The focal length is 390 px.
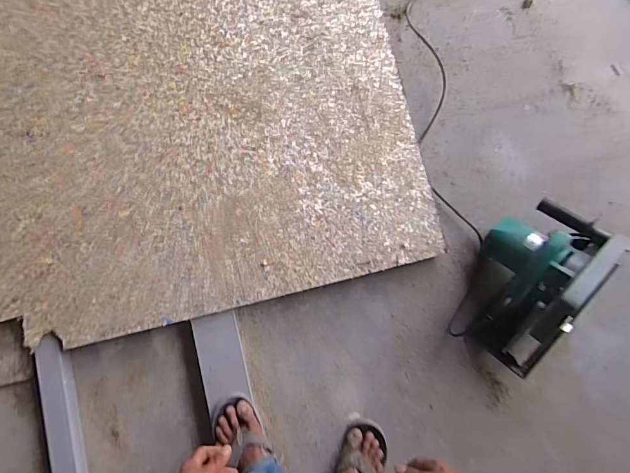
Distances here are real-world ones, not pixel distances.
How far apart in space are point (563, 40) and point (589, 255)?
2.169 ft

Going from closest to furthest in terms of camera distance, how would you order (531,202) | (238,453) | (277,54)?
1. (238,453)
2. (277,54)
3. (531,202)

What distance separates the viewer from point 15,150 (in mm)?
815

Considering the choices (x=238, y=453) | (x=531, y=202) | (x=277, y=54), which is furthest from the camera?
(x=531, y=202)

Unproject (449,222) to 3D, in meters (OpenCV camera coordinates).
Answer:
(0.345, -0.037, 1.038)

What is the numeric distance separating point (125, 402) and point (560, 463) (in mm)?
1090

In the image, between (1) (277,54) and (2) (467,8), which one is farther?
(2) (467,8)

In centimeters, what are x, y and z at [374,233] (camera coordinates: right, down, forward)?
(14.2, -0.9, 97.3)

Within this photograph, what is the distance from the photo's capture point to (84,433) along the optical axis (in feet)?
2.80

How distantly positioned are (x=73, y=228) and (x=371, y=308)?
72.1cm

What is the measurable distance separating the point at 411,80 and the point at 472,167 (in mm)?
289

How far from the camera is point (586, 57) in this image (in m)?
1.13

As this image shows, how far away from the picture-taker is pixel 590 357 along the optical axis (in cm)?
109.7

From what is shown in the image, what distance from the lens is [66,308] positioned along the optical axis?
81.4 cm

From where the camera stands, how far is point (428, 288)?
1.03 metres

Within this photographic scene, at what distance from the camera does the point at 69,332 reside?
0.81 metres

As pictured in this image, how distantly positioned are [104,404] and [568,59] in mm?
1497

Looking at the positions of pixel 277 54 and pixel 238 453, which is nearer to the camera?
pixel 238 453

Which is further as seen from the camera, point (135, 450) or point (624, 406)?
point (624, 406)

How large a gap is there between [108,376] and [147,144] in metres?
0.54

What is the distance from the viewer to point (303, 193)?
0.94m

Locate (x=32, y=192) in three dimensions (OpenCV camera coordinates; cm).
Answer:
(-62.1, -9.7, 81.9)

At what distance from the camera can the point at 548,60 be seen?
1144mm
